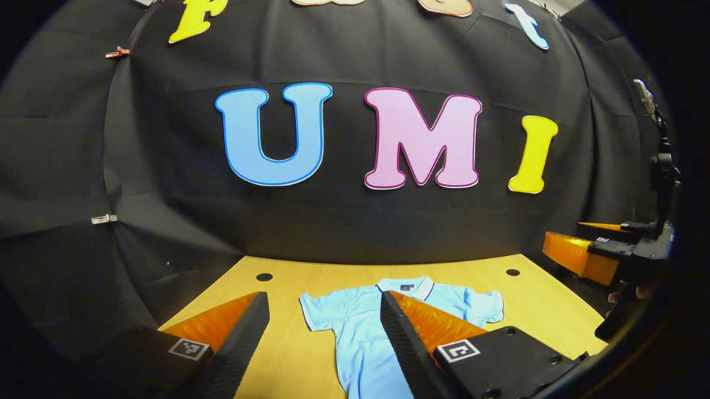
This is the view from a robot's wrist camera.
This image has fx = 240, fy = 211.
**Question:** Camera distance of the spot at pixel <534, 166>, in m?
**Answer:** 0.637 meters

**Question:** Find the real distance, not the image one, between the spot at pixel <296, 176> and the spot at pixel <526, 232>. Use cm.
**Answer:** 85.2 centimeters

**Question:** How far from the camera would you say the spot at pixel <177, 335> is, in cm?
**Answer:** 6.9 centimeters

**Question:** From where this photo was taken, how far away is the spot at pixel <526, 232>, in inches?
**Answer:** 28.5 inches

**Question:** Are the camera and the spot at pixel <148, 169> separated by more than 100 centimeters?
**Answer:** No

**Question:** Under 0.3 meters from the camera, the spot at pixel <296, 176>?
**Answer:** No

